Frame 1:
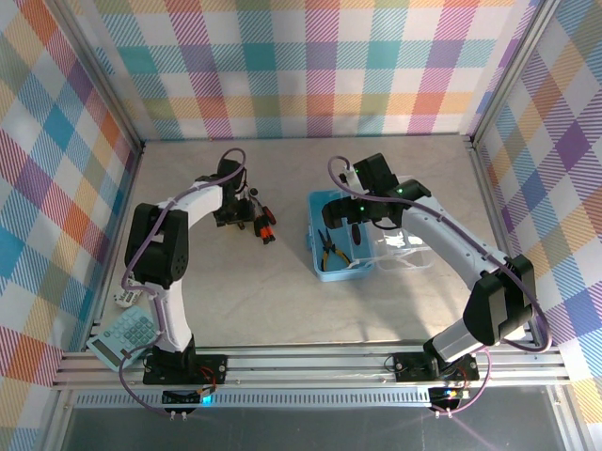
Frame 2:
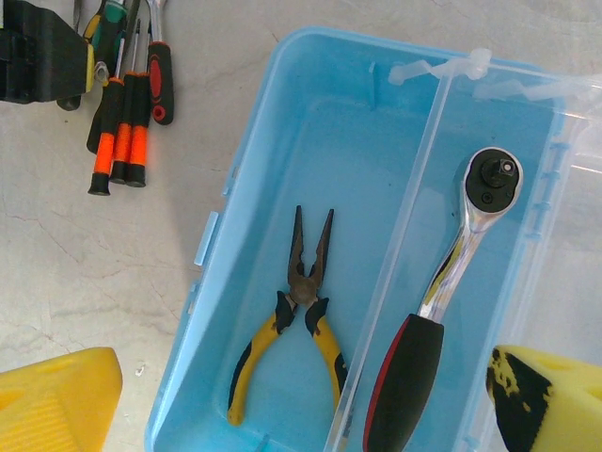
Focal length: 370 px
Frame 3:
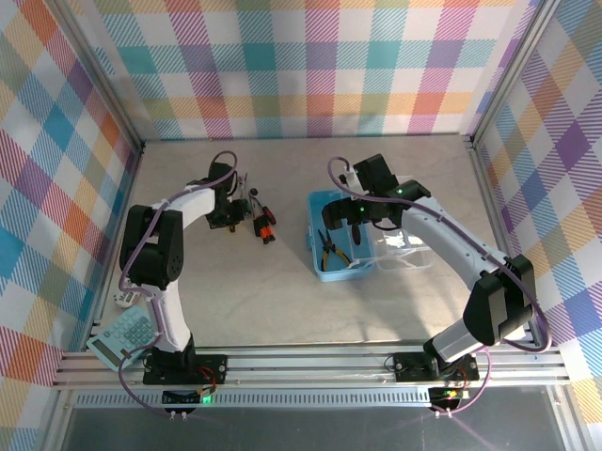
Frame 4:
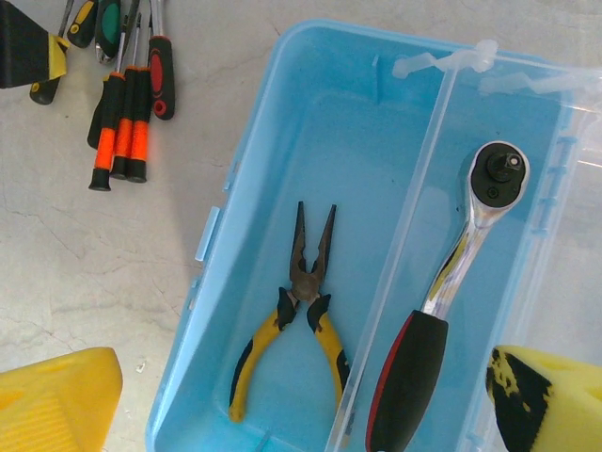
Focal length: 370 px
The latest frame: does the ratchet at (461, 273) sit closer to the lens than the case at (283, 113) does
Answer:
Yes.
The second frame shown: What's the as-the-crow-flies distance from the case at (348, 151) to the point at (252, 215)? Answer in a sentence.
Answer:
The direct distance between the case at (348, 151) and the point at (252, 215) works out to 85 mm.
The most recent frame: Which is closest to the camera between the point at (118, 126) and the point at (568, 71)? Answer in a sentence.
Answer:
Between the point at (118, 126) and the point at (568, 71), the one closer to the camera is the point at (568, 71).
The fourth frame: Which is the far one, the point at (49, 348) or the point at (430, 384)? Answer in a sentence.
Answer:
Between the point at (49, 348) and the point at (430, 384), the object deeper in the scene is the point at (49, 348).
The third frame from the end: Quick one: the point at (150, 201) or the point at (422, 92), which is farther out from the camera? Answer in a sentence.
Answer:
When the point at (422, 92) and the point at (150, 201) are compared by camera distance, the farther is the point at (150, 201).
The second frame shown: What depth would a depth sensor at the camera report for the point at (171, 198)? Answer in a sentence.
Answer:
Measured from the camera, the point at (171, 198) is 296 mm away.
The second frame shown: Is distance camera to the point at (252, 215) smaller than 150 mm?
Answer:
No.
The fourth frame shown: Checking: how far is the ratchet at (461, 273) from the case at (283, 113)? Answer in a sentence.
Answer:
The actual distance between the ratchet at (461, 273) and the case at (283, 113) is close to 143 mm.
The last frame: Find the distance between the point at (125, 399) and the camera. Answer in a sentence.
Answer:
The point at (125, 399) lies at roughly 284 mm from the camera.
